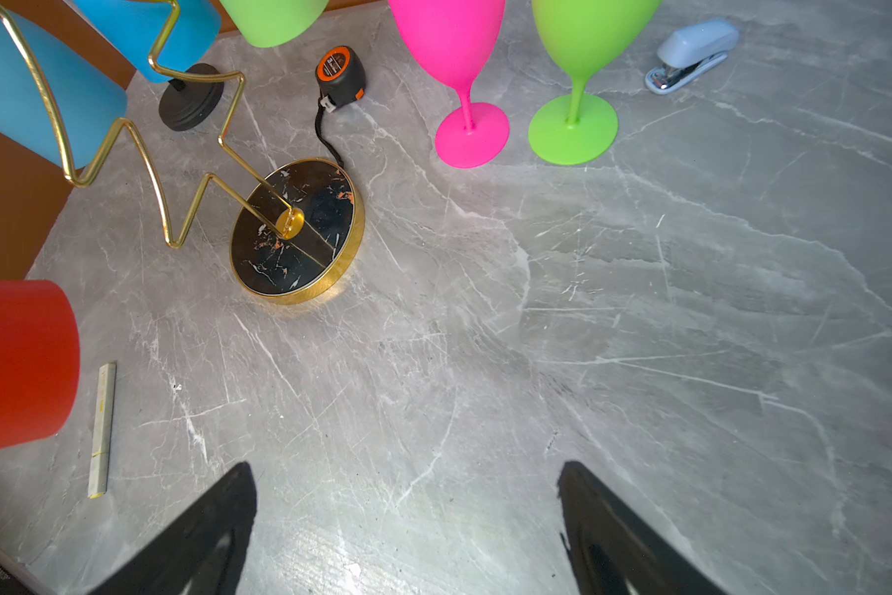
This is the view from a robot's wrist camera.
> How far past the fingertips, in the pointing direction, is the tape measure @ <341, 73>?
Approximately 0.378 metres
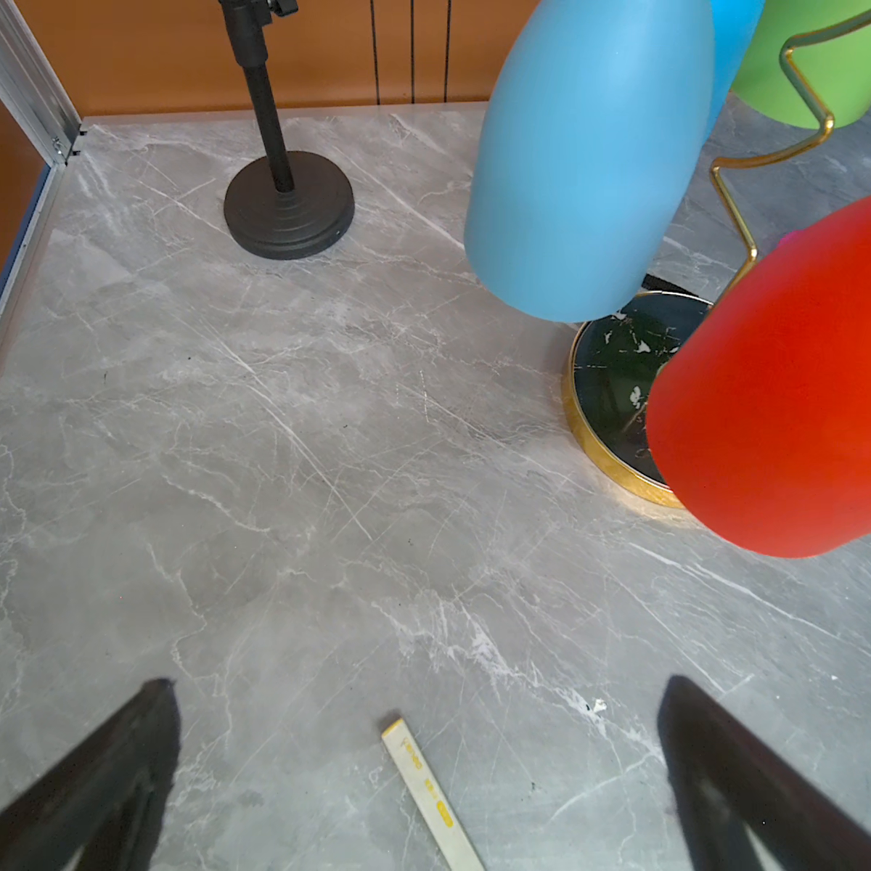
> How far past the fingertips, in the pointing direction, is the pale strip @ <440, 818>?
Approximately 0.072 metres
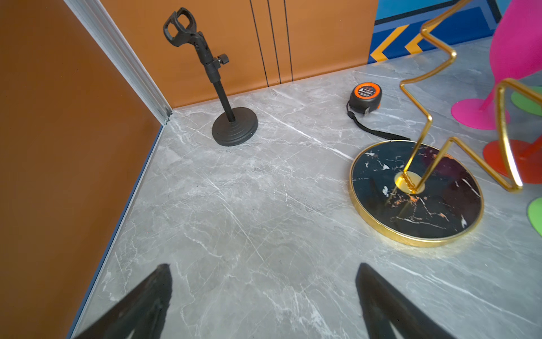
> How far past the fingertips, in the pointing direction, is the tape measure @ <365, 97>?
Approximately 0.320 metres
